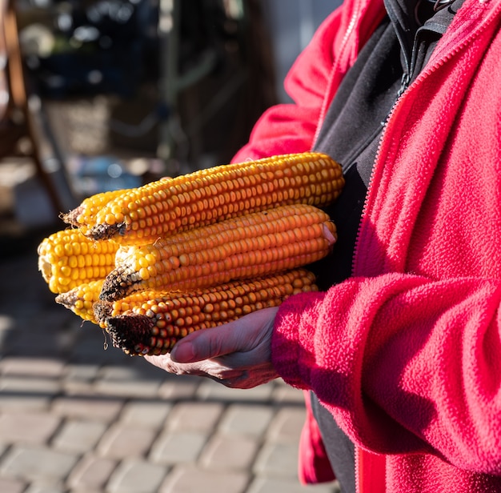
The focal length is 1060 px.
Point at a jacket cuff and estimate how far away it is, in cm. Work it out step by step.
Pixel: (294, 340)
Endpoints: (291, 385), (297, 294)
Size in the image = sqrt((297 - 291)^2 + (385 - 294)^2) = 91 px
True size ≈ 8.0 cm
Distance = focal length * true size / size in the image = 1060 * 8.0 / 91 = 93.2 cm
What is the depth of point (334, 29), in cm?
124.0
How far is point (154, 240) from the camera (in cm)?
99.7
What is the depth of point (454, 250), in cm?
93.2
